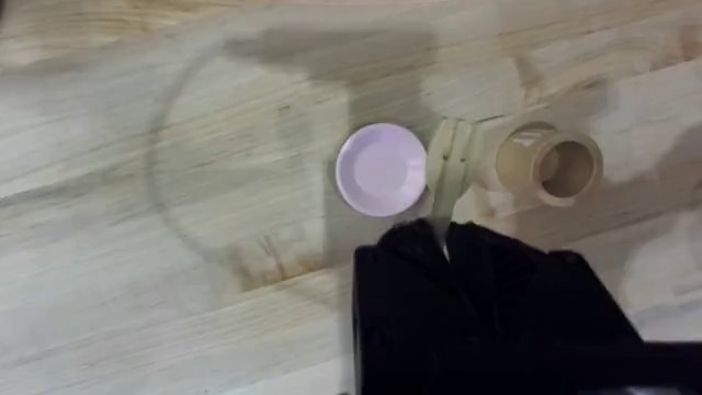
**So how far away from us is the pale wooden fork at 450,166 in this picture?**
19.4 cm

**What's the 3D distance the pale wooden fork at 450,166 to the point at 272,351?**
26.8 cm

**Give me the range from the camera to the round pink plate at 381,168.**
34.3 cm

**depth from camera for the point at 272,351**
37.4 cm

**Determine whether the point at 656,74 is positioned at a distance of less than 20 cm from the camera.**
nope

